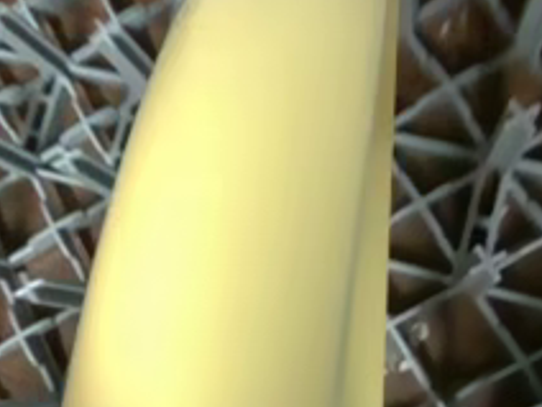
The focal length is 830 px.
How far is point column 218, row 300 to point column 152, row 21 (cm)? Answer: 35.1
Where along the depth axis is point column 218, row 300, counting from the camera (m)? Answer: 0.071
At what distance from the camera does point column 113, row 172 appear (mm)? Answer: 394
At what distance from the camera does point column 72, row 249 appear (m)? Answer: 0.388
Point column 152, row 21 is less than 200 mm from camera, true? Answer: no
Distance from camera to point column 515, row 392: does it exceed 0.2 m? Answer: yes
